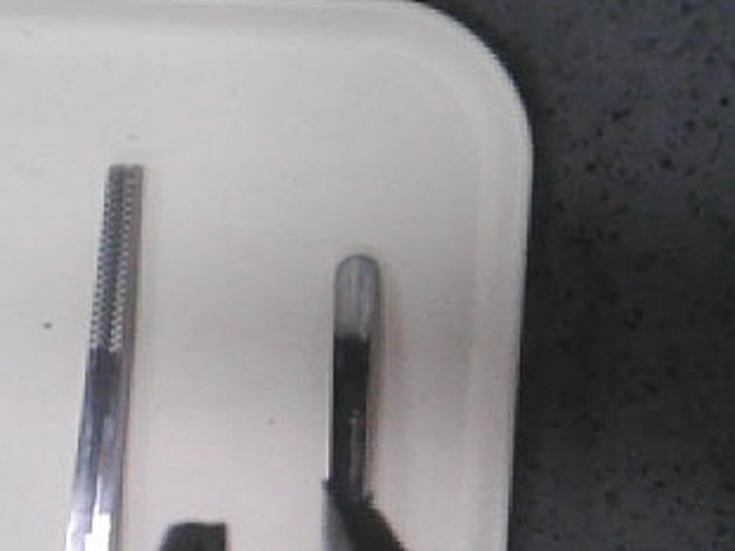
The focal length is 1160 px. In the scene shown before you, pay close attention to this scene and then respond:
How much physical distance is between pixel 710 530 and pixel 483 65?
0.11 m

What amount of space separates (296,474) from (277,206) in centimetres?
5.9

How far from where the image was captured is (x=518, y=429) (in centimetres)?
25.6

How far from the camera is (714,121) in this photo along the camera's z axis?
25.8 cm

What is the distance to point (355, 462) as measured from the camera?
0.25 meters

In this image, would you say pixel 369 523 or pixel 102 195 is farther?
pixel 102 195

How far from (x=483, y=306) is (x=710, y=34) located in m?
0.07

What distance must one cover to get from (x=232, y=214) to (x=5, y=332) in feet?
0.19

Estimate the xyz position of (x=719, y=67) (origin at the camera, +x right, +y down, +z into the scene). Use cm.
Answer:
(7.4, -4.4, 25.8)

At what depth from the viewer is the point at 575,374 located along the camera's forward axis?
0.26 meters

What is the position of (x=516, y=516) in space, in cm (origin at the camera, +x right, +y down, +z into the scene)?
(3.2, 5.2, 25.5)

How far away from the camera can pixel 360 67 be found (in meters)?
0.25

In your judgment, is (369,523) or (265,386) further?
(265,386)

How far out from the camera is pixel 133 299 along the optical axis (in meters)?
0.25

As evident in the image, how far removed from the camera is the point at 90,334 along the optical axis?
0.25m

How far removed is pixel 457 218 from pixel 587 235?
0.03 metres

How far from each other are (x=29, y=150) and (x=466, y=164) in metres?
0.10

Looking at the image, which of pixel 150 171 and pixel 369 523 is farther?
pixel 150 171

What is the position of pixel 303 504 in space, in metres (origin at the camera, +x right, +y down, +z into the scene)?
(-0.014, 0.050, 0.253)

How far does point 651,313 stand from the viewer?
0.26 metres

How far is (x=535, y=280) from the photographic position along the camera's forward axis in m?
0.26
